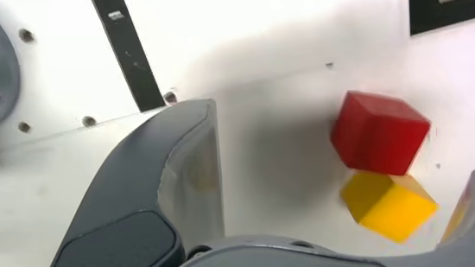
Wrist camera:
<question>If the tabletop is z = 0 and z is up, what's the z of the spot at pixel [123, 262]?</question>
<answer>7.0 inches.</answer>
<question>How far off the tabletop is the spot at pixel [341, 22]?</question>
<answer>0.0 inches.</answer>
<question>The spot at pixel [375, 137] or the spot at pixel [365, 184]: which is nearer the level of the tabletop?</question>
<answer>The spot at pixel [365, 184].</answer>
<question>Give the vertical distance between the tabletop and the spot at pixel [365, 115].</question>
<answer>1.4 inches.</answer>
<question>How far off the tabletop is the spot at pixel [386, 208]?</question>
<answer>1.6 inches.</answer>
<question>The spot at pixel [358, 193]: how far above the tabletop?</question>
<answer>0.7 inches.</answer>
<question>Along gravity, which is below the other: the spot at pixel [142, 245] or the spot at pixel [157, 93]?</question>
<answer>The spot at pixel [157, 93].</answer>
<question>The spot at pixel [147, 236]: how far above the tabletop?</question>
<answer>6.8 inches.</answer>
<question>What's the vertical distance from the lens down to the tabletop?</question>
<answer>8.9 inches.</answer>
